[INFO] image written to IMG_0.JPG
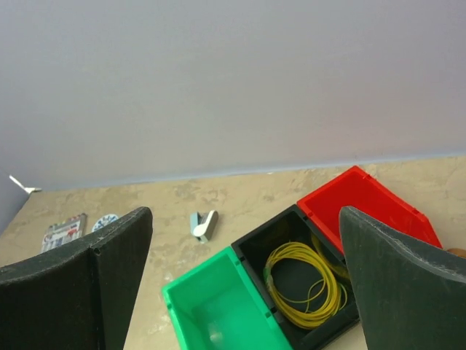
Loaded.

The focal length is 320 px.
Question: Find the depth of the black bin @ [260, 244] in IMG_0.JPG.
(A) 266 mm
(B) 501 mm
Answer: (B)

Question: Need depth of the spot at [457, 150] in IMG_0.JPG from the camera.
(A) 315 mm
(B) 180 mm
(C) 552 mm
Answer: (C)

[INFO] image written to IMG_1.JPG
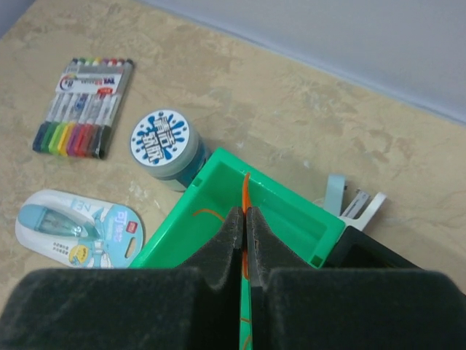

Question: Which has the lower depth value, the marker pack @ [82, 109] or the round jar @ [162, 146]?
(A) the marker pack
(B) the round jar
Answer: (B)

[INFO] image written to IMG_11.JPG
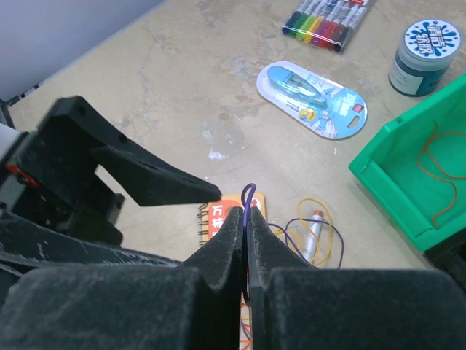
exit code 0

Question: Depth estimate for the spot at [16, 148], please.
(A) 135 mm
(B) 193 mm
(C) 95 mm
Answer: (B)

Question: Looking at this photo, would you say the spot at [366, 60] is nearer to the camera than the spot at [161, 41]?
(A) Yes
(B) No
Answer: (A)

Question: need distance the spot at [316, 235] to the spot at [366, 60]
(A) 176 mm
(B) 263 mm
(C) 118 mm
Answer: (B)

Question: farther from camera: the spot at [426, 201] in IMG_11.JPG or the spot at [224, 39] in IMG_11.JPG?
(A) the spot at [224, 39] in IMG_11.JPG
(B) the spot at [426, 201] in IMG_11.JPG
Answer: (A)

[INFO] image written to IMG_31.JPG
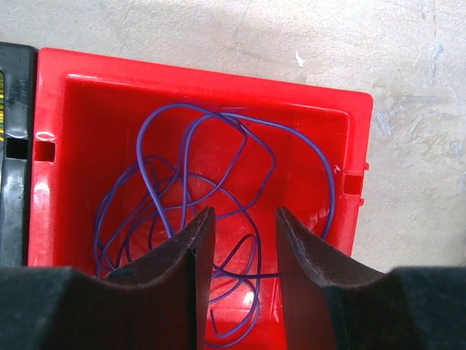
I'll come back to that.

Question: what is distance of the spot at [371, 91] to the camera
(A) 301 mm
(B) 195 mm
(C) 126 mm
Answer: (B)

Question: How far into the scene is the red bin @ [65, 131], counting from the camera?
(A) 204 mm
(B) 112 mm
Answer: (B)

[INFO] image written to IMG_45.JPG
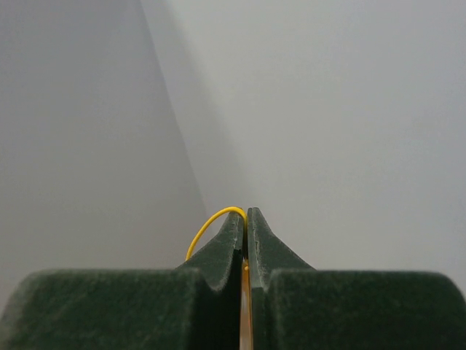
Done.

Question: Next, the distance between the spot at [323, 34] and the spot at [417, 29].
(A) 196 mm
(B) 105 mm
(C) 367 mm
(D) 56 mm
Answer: (B)

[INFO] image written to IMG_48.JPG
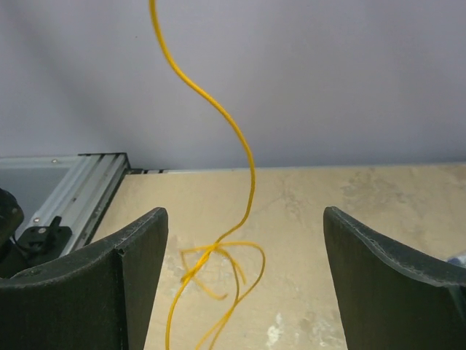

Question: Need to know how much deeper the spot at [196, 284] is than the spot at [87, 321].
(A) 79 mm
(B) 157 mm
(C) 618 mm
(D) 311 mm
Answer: (D)

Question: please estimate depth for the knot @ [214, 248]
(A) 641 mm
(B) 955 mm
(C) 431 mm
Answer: (C)

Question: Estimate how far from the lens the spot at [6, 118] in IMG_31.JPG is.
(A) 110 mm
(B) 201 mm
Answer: (A)

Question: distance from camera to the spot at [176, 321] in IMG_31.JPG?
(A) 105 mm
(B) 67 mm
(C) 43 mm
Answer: (B)

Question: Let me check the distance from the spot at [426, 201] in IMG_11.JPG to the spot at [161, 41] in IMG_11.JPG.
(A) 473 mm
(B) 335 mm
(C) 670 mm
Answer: (A)

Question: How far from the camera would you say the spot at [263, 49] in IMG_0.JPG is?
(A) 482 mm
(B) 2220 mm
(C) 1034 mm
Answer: (A)

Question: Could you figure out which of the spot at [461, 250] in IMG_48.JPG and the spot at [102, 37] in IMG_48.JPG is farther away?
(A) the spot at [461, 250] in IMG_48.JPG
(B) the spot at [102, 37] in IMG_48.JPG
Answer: (B)

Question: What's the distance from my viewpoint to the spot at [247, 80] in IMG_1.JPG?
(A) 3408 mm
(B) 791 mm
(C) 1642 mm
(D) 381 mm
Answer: (D)

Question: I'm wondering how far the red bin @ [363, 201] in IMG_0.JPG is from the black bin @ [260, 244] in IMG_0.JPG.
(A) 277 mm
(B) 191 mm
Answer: (B)

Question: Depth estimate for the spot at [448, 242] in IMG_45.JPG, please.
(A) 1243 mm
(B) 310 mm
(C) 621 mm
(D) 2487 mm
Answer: (B)

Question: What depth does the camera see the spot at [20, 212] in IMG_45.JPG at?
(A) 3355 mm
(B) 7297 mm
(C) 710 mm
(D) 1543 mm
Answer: (C)

